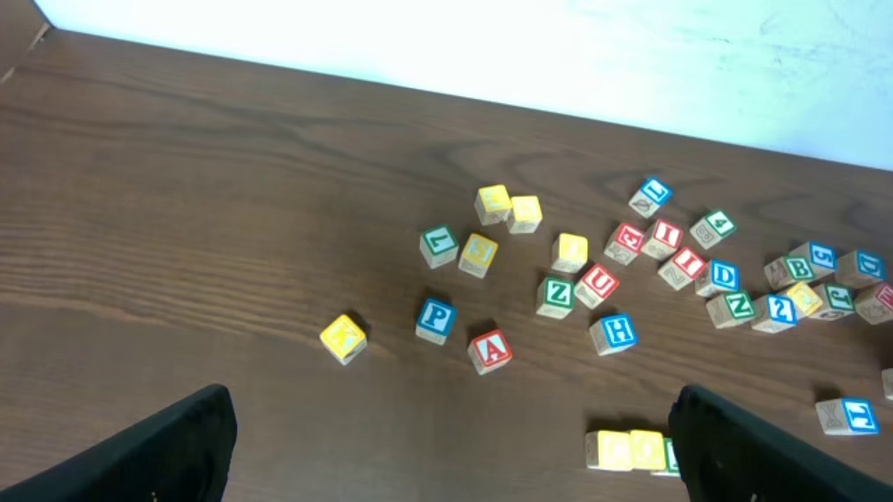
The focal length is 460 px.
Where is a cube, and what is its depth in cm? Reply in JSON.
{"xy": [342, 336], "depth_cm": 40.7}
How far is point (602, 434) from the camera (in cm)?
39.4
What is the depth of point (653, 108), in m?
0.576
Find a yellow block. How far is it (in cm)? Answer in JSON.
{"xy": [649, 458], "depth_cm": 39.0}
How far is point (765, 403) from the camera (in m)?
0.453
